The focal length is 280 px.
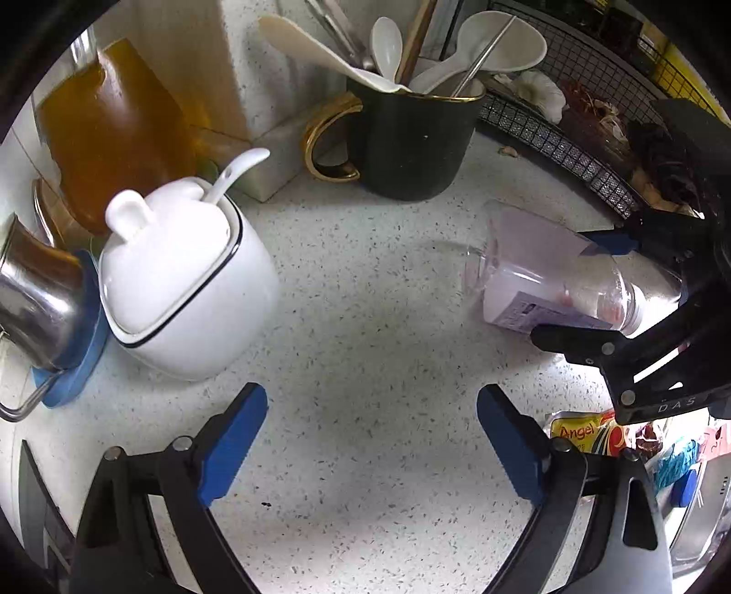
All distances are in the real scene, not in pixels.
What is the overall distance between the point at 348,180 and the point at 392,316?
0.319 ft

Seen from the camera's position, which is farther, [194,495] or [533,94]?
[533,94]

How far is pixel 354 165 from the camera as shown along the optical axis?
0.174 metres

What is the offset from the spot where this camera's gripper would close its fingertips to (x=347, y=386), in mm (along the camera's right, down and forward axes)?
(-11, 5, 6)

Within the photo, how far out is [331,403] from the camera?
0.433 ft

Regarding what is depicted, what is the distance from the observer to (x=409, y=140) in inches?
5.26

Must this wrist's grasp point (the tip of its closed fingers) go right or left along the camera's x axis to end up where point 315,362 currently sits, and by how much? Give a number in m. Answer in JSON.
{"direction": "left", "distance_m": 0.028}

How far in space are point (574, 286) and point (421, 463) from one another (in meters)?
0.117

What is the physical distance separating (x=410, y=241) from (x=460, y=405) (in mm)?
103

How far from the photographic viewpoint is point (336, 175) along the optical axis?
0.559 ft

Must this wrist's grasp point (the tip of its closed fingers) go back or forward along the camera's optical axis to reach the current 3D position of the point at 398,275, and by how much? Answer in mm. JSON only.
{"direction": "forward", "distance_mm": 32}

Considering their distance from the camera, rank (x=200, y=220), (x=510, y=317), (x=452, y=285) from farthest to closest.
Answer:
1. (x=452, y=285)
2. (x=510, y=317)
3. (x=200, y=220)

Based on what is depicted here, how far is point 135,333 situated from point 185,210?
4.7 centimetres

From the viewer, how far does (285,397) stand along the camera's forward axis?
0.132 metres

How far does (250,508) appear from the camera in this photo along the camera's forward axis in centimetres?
10.6

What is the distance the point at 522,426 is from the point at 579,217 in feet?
0.768

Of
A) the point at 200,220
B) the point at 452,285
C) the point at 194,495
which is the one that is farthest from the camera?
the point at 452,285

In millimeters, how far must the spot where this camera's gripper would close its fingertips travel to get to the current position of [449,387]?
44

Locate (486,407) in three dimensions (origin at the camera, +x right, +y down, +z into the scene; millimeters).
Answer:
(46, 40, 98)

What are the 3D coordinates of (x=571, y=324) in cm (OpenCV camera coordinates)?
(10.8, 0.9, 12.0)

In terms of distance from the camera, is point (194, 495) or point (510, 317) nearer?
point (194, 495)

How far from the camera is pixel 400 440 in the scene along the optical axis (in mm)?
127

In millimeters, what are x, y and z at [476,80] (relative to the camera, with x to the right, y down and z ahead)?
(71, -150, 129)

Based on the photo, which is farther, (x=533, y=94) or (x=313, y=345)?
(x=533, y=94)

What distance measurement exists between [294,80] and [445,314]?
6.62 inches

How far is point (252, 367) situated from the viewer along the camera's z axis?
136 mm

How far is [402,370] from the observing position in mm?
141
